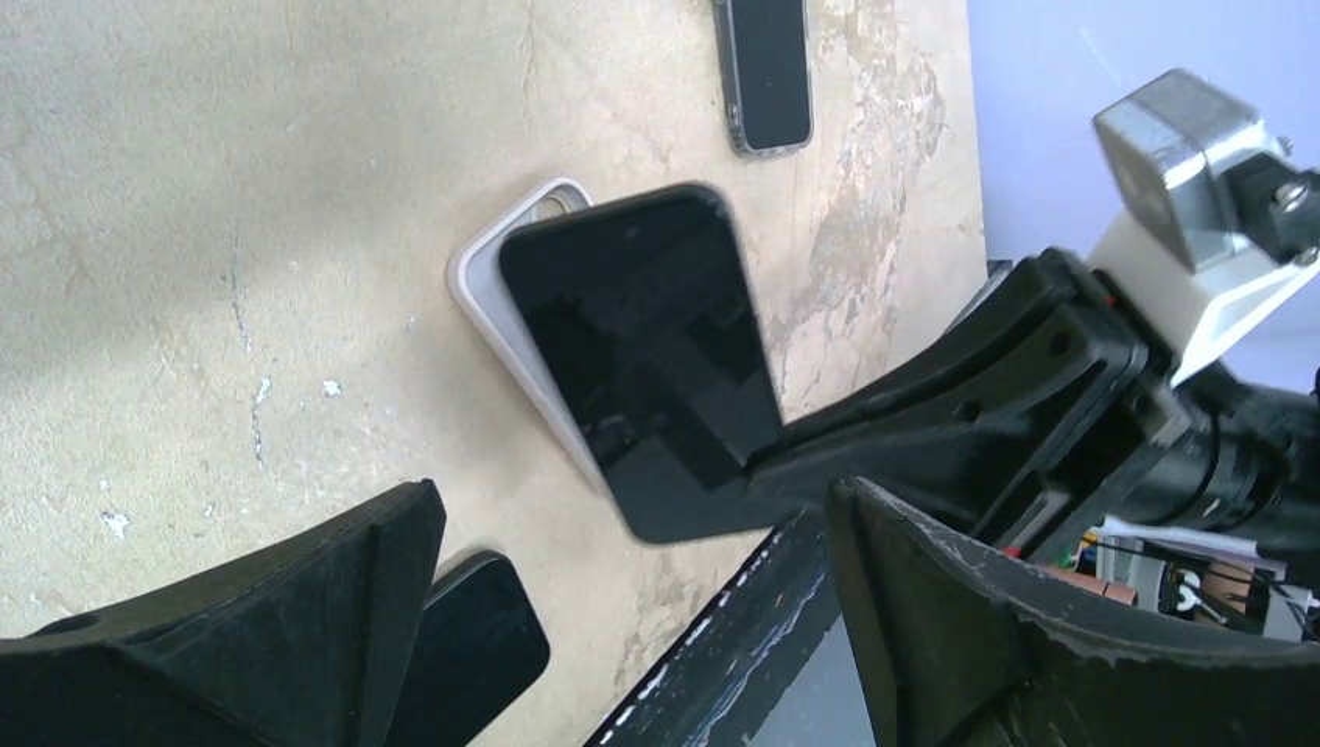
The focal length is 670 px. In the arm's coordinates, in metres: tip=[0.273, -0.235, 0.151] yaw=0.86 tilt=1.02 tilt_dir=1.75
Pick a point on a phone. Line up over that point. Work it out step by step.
Phone: pixel (758, 128)
Going straight down, the gripper lands at: (371, 418)
Error right in the image ~ 0.217 m
Error up in the image ~ 0.142 m
Image right, in the arm's axes = (cos(yaw), sin(yaw)) = (cos(0.86), sin(0.86)) = (0.652, 0.758)
Image up, in the arm's axes = (-sin(yaw), cos(yaw)) = (-0.758, 0.652)
Move = error right * image right + error up * image up = 0.217 * (0.652, 0.758) + 0.142 * (-0.758, 0.652) = (0.034, 0.257) m
Goal = tip + move = (0.273, -0.235) + (0.034, 0.257) = (0.307, 0.022) m
Length of the move = sqrt(0.034**2 + 0.257**2) = 0.259 m
Lined up before moving (within 0.02 m)? 0.259 >= 0.02, so no
